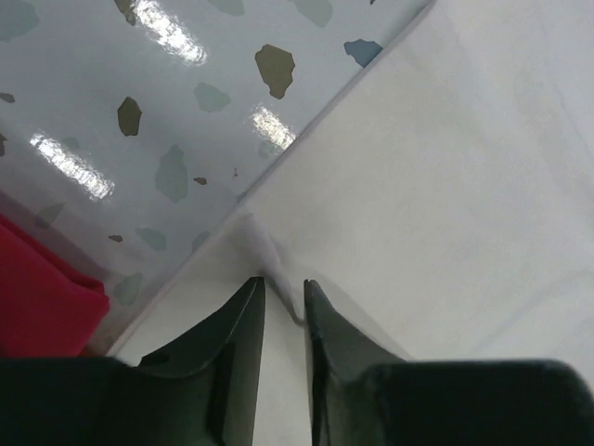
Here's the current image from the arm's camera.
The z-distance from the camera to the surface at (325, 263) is 17.4 centimeters.
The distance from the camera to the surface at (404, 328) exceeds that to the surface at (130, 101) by 6.6 centimeters.
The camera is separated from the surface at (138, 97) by 13.3 centimeters.
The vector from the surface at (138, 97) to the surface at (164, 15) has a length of 3.0 centimeters.
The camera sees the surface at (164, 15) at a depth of 12.7 centimeters.
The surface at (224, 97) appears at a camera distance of 14.0 centimeters.
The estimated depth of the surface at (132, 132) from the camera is 13.6 centimeters.
